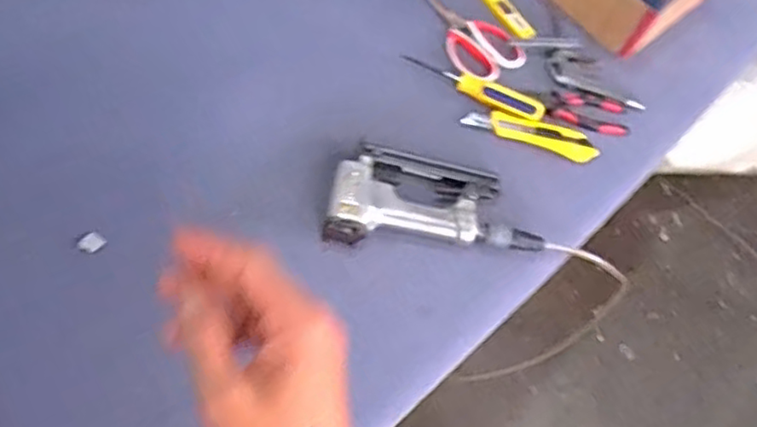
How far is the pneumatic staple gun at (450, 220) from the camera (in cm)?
76.6
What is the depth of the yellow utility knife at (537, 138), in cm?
84.8
